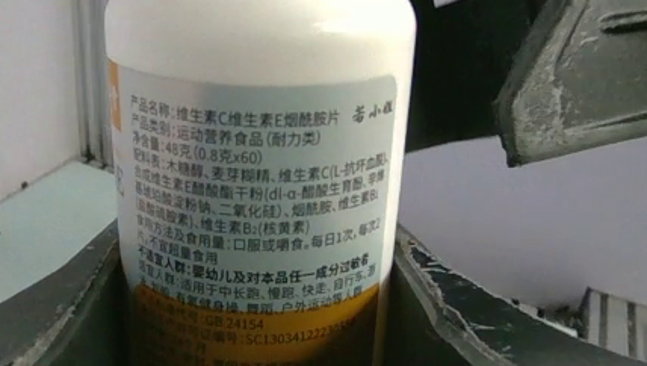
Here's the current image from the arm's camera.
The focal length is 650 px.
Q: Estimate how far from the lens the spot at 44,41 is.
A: About 84.2 cm
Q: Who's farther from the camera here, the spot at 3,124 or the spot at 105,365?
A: The spot at 3,124
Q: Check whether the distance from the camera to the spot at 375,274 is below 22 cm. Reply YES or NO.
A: YES
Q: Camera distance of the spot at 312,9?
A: About 8.5 cm
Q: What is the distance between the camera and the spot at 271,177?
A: About 9.0 cm
